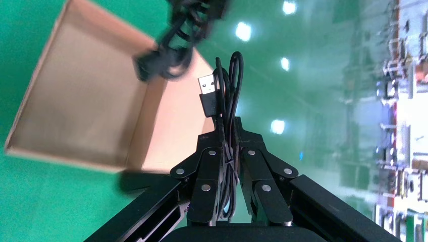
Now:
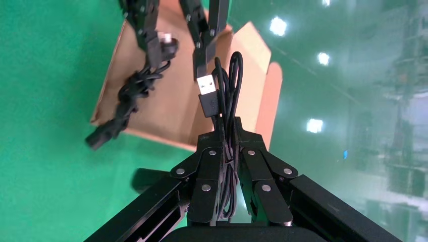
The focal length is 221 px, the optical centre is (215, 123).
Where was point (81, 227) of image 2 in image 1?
out of view
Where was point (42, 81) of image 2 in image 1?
out of view
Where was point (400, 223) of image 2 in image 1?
hidden
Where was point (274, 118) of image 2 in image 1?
hidden
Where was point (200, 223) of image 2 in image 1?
on the gripper
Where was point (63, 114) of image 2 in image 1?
out of view
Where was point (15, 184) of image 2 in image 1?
out of view
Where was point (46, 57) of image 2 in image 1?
out of view
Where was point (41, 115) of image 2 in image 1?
out of view
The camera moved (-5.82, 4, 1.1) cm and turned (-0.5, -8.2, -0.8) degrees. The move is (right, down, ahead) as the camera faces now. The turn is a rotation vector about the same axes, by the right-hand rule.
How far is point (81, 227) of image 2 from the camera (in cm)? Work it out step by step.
Match in image 1: out of view, so can't triangulate
Depth ≈ 31.3 cm
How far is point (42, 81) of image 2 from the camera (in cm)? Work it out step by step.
Match in image 1: out of view, so can't triangulate
Depth ≈ 28.8 cm
